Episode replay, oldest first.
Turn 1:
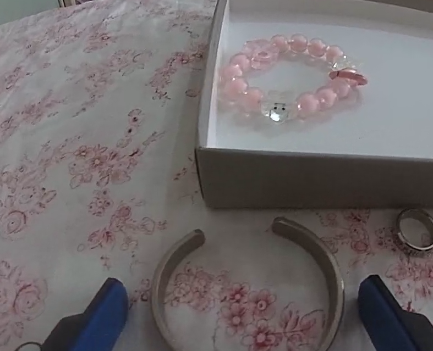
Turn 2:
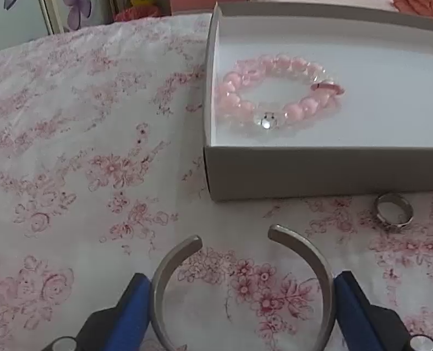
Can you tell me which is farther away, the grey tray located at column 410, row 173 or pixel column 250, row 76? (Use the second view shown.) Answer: pixel column 250, row 76
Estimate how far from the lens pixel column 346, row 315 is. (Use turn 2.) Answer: 9 cm
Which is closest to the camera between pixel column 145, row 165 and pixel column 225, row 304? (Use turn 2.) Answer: pixel column 225, row 304
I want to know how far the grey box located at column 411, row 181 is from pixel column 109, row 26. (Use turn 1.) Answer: 27 cm
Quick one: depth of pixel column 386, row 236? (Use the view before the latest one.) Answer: 13 cm
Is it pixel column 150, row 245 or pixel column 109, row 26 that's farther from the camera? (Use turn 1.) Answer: pixel column 109, row 26
